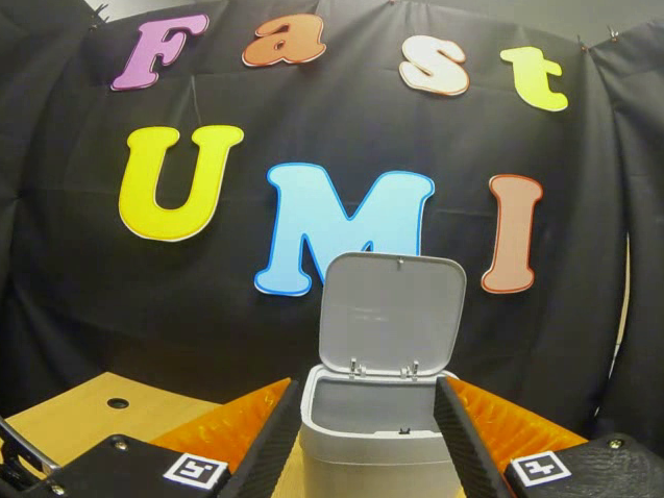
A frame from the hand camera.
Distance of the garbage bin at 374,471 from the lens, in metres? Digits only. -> 0.248
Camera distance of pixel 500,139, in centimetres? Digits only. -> 66.3
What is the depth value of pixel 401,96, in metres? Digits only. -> 0.679
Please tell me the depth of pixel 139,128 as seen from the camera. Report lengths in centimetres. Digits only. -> 68.0
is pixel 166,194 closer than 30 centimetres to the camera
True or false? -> false
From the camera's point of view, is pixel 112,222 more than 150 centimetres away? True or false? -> false
